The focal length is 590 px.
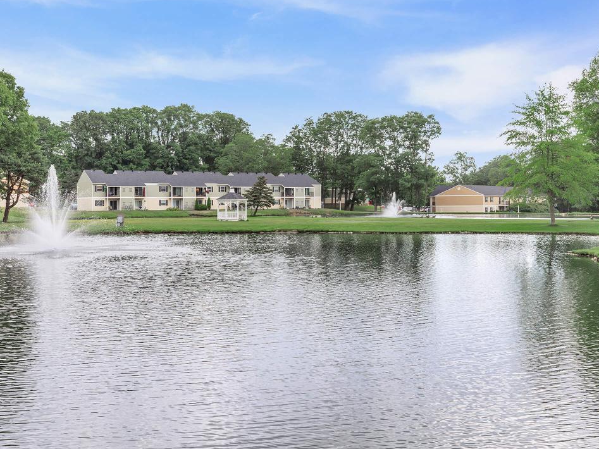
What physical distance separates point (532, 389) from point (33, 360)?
8968 mm

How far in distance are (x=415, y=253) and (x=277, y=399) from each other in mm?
25391

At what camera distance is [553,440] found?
7.66 meters

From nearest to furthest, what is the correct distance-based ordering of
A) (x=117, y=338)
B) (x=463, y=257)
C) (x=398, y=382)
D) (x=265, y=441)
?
1. (x=265, y=441)
2. (x=398, y=382)
3. (x=117, y=338)
4. (x=463, y=257)

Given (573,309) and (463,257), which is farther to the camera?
(463,257)

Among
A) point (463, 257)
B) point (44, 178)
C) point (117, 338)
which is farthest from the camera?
point (44, 178)

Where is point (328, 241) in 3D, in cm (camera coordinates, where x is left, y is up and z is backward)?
(-216, -126, -4404)

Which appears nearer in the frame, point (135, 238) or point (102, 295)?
point (102, 295)

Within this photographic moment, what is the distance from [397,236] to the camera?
49.5 m

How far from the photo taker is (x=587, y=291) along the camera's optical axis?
20.1 m

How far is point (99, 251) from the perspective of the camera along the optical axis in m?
34.0

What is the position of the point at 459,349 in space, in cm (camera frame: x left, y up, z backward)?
(-329, -258, -1222)

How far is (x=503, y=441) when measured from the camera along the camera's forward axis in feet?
25.0

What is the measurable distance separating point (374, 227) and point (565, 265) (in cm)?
3059

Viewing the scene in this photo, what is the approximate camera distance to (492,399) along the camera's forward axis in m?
9.18

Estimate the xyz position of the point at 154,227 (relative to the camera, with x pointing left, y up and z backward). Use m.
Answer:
(14.14, -0.28, -56.59)

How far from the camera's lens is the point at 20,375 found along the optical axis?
10.0 m

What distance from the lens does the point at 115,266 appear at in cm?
2643

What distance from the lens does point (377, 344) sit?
1251 cm

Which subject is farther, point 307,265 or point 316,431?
point 307,265

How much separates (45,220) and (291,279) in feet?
151

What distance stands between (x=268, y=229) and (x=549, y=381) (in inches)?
1848

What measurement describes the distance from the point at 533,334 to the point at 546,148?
50.4 m
